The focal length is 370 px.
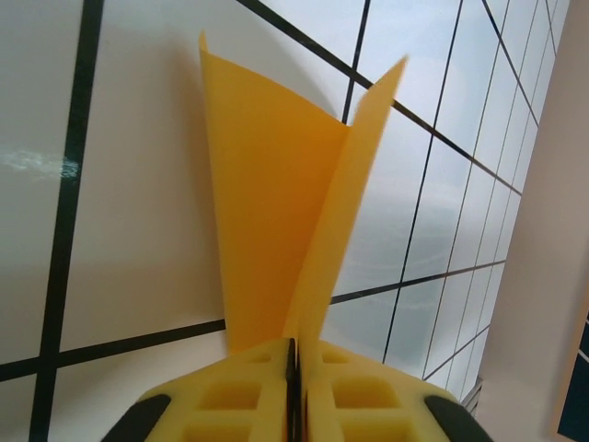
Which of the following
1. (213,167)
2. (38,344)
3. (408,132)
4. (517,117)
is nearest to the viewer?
(38,344)

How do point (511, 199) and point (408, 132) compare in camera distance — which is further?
point (511, 199)

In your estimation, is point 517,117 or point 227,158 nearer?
point 227,158

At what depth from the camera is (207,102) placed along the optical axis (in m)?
0.10

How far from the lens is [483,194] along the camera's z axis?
358mm

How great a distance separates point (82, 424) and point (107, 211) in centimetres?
5.6

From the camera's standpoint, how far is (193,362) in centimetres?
11.7

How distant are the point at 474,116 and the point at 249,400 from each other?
0.29 meters

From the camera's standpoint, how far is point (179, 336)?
111mm

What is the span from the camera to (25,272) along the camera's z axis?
76 mm

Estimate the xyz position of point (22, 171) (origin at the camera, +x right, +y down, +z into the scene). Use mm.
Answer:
(-54, -10, 72)

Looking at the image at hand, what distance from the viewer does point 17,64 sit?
6.8 cm

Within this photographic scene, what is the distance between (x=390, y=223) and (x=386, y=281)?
3.8 centimetres

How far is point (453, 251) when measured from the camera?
1.036ft

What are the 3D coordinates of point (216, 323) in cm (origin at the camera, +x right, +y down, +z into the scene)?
(-2.5, 3.3, 12.1)

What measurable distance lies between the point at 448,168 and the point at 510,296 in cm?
42.0

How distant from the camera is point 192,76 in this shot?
9.6 centimetres

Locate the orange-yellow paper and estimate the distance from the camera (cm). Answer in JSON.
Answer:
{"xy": [276, 212], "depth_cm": 12.5}
